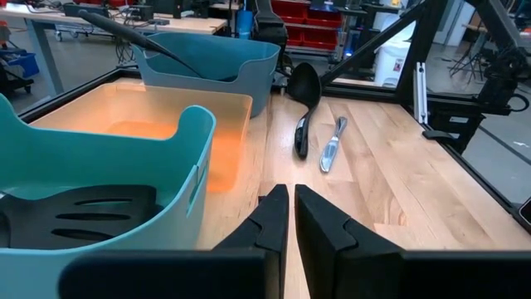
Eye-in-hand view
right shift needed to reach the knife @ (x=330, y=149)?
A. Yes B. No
A
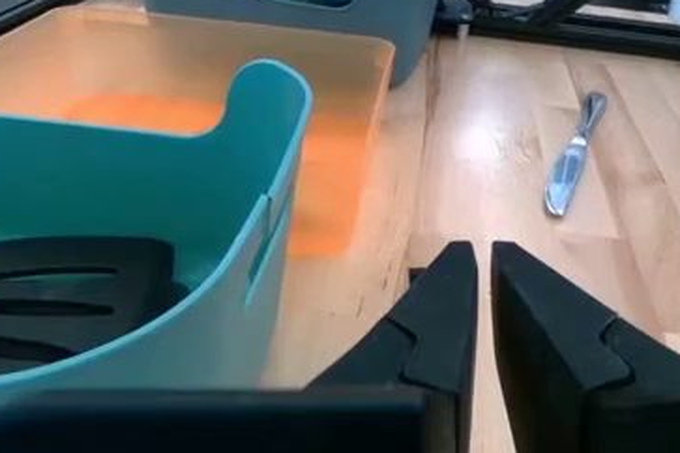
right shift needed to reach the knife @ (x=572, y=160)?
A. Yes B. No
A
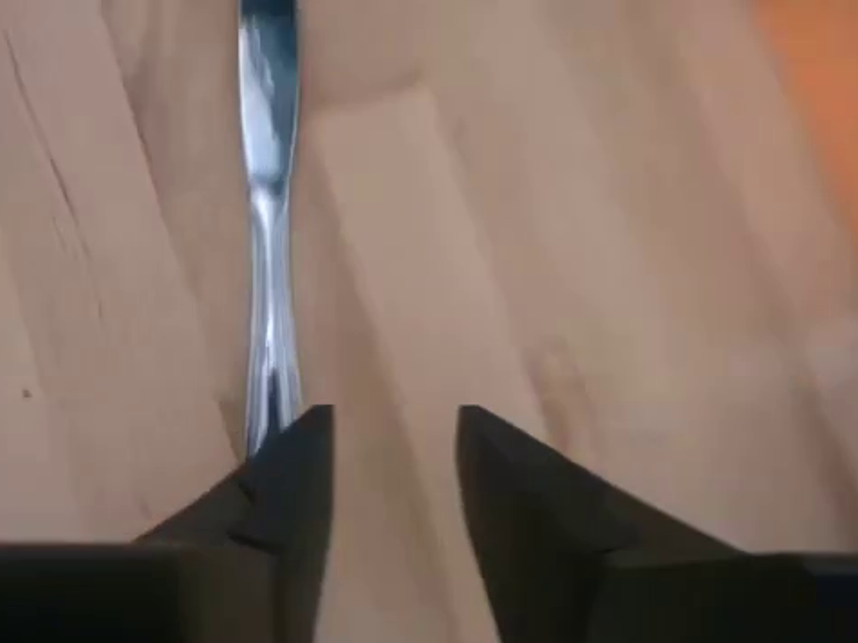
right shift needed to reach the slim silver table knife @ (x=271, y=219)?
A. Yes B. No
B
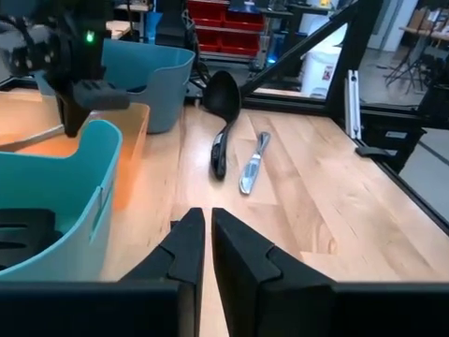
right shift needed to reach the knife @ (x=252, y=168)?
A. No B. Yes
B
